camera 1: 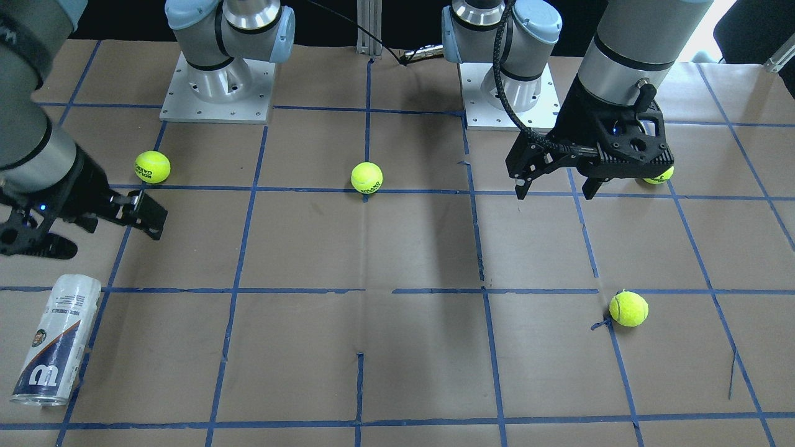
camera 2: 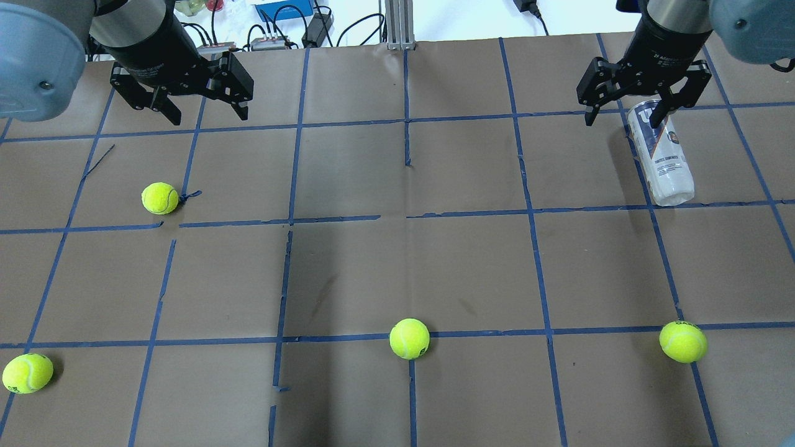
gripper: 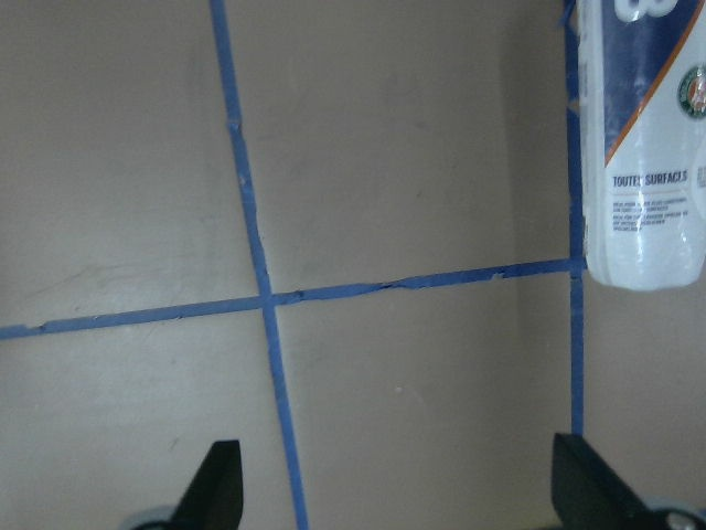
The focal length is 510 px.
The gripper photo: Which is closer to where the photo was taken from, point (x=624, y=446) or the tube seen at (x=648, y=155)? tube seen at (x=648, y=155)
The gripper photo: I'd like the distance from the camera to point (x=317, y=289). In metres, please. 0.390
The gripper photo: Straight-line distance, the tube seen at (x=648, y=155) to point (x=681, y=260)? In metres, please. 0.070
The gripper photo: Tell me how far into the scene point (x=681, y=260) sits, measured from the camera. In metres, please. 0.318
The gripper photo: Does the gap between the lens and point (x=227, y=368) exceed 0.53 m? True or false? False.
